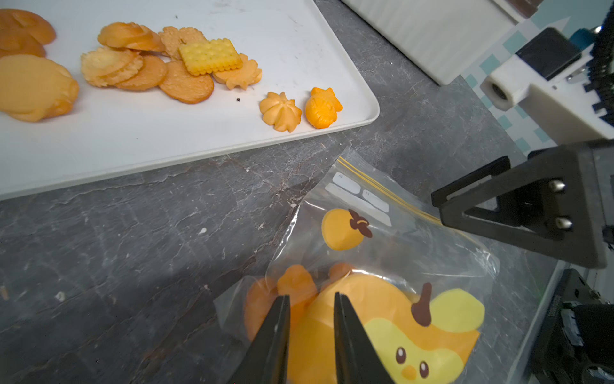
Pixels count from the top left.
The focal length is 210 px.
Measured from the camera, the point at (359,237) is 6.5 inches away.
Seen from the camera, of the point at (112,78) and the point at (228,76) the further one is the point at (228,76).
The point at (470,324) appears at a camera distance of 5.5 inches.
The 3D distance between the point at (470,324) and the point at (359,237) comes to 3.4 inches.
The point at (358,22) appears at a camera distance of 15.6 inches.
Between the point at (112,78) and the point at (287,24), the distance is 8.8 inches.
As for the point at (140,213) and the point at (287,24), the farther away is the point at (287,24).
